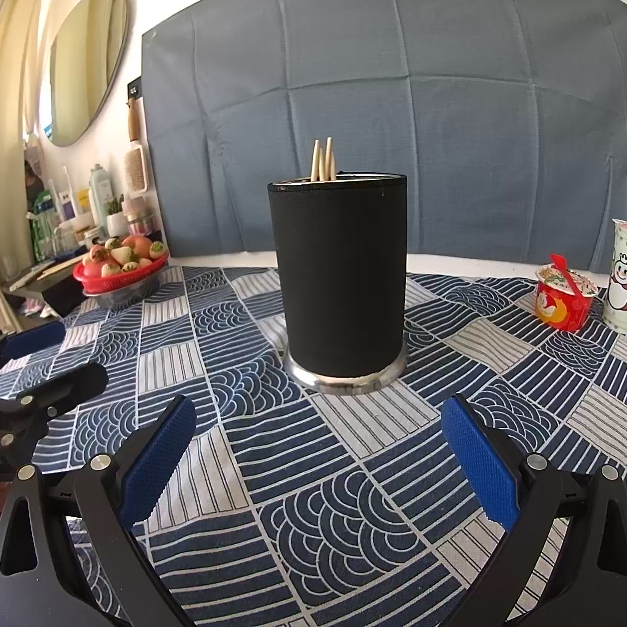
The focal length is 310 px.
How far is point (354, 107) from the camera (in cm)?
40.5
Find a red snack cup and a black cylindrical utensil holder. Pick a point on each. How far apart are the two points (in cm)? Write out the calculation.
Red snack cup: pixel (564, 297), depth ≈ 25.3 cm
Black cylindrical utensil holder: pixel (342, 279), depth ≈ 20.2 cm
Offset in the image plane ≈ 25.7 cm
Depth offset = 25.3 - 20.2 = 5.1 cm
Distance = sqrt(offset in the image plane^2 + depth offset^2) = sqrt(25.7^2 + 5.1^2) = 26.2 cm
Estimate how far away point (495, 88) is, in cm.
31.0
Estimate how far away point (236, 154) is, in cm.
51.1
